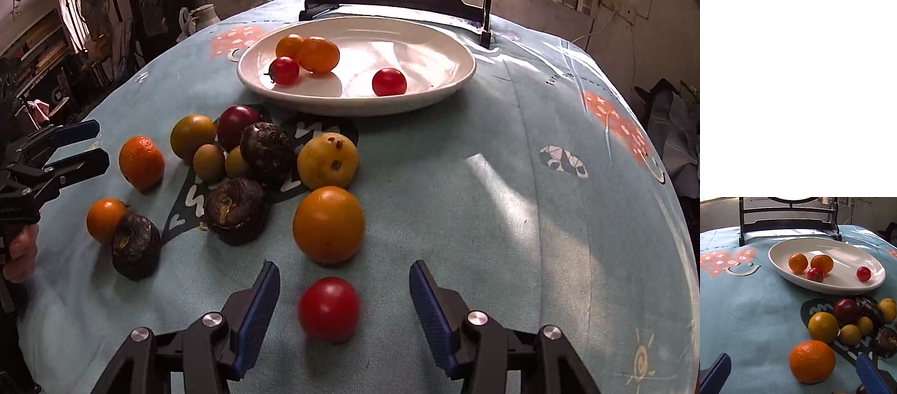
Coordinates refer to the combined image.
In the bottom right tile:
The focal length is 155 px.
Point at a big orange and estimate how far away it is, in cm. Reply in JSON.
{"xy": [812, 362], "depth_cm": 13.1}
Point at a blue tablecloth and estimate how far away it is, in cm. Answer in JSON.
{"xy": [717, 326], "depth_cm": 19.6}
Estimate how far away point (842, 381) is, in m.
0.153
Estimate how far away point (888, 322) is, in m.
0.223
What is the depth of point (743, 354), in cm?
17.2
